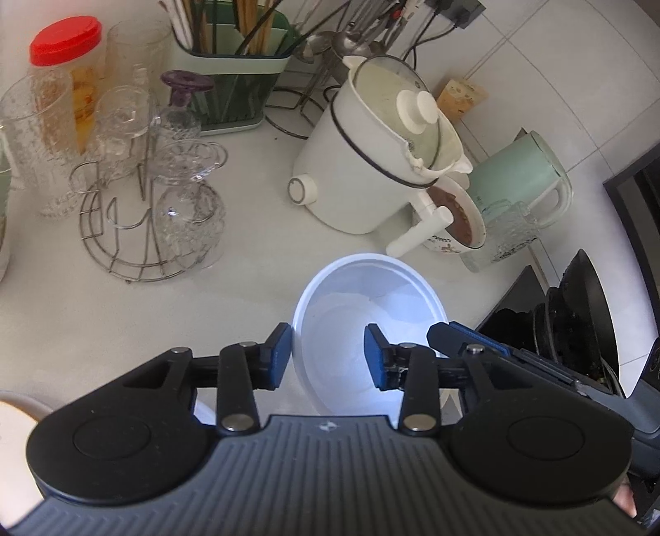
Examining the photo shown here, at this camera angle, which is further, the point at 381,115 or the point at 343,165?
the point at 343,165

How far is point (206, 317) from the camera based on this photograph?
29.9cm

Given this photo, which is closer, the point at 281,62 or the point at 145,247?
the point at 145,247

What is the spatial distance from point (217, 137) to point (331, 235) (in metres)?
0.222

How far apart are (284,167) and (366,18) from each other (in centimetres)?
26.2

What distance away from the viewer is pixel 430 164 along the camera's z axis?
375 millimetres

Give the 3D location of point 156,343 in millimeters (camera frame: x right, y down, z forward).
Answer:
(-170, 82, 261)

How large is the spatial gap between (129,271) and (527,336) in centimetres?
69.7

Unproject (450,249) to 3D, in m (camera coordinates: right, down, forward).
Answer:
(0.195, -0.016, 0.477)

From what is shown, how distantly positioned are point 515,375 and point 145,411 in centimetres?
10.2

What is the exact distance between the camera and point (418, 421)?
6.0 centimetres

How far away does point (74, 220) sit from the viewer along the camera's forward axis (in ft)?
0.843

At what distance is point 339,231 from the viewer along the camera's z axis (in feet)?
1.443

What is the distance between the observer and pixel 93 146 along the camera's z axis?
0.220 m

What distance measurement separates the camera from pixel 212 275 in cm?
32.2

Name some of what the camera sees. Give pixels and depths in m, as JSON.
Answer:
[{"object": "white bowl", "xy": [367, 313], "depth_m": 0.217}, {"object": "white bench", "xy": [124, 322], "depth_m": 0.252}]

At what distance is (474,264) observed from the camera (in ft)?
1.835

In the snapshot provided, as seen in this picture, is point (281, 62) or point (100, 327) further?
point (281, 62)
